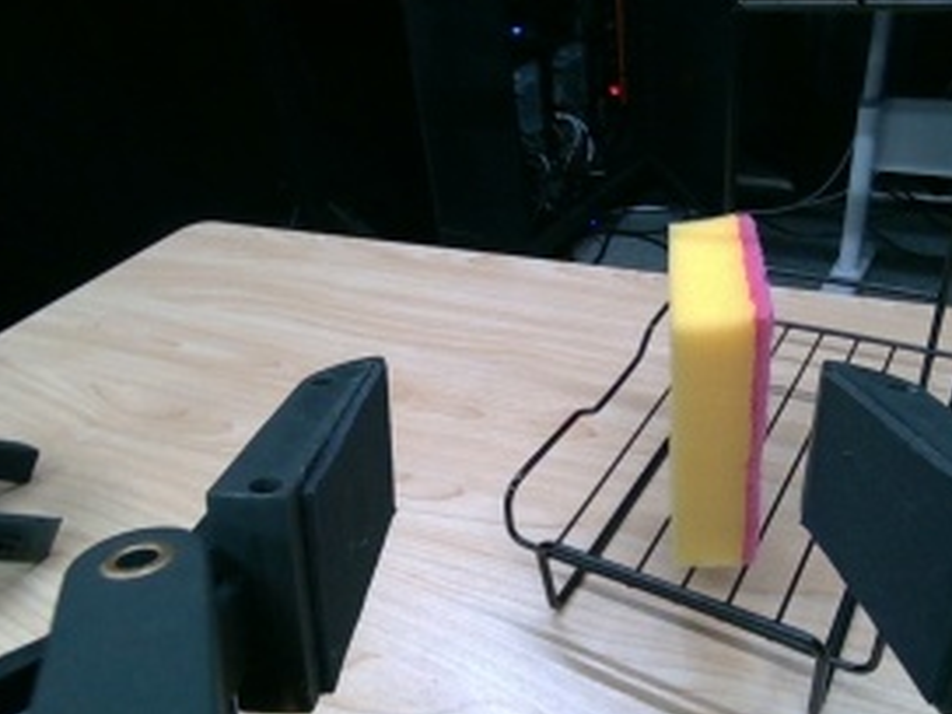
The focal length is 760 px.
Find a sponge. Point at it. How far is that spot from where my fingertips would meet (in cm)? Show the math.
Where the fingertips would meet: pixel (597, 432), depth: about 11.2 cm
Sponge: pixel (715, 271), depth: about 24.1 cm
Ahead = object depth - fingertip depth = 24.1 - 11.2 = 12.9 cm
Right of the fingertips: about 4.8 cm
Down from the fingertips: about -4.4 cm
Distance = sqrt(ahead^2 + right^2 + down^2) = sqrt(12.9^2 + 4.8^2 + (-4.4)^2) = 14.5 cm
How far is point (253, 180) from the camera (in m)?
1.58
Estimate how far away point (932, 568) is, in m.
0.07
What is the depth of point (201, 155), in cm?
145.4
